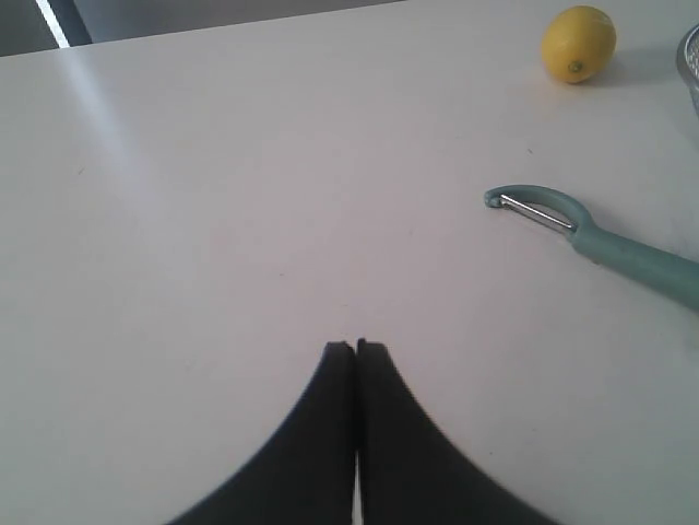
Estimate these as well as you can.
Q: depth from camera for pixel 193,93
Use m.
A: 0.560 m
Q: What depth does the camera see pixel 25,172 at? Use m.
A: 0.471 m
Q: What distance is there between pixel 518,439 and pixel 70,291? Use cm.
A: 27.9 cm
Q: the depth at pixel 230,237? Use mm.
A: 368 mm
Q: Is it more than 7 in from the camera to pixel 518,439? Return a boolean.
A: true
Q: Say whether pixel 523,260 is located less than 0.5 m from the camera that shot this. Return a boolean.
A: true
